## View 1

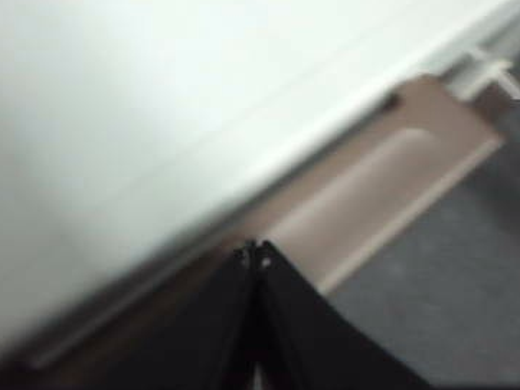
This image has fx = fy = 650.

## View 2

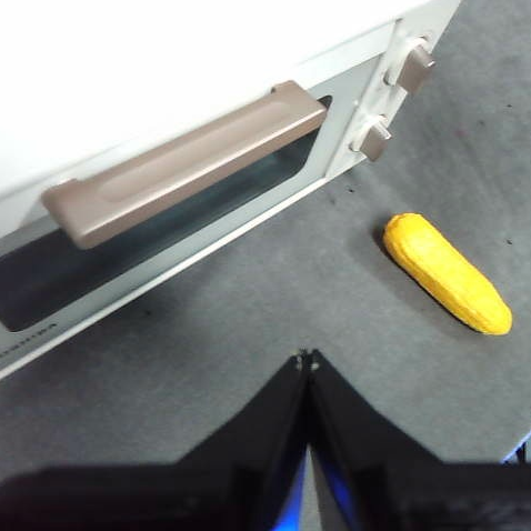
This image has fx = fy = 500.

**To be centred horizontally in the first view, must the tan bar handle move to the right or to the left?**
left

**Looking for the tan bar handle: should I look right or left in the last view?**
left

